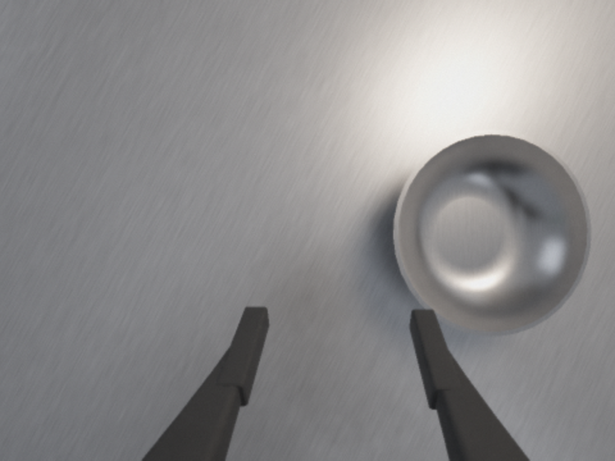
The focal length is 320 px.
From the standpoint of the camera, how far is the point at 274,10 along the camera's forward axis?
24.1 cm

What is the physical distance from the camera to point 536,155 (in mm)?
207

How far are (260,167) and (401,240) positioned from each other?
0.114m

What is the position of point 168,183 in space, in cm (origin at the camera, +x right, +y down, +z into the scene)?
(-9.8, -3.4, 24.2)

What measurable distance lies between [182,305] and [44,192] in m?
0.122

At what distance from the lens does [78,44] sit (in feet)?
0.796

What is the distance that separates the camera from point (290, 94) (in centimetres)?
24.1

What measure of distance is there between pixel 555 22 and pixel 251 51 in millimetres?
238

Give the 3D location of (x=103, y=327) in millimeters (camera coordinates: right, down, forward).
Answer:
(-142, 68, 242)

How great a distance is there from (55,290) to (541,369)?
1.190 feet

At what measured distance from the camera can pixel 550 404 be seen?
0.780ft

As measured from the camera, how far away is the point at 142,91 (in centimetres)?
24.2

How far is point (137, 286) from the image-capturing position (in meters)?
0.242

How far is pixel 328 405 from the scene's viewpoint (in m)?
0.240

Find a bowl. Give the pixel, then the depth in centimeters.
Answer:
(492, 232), 23.5 centimeters
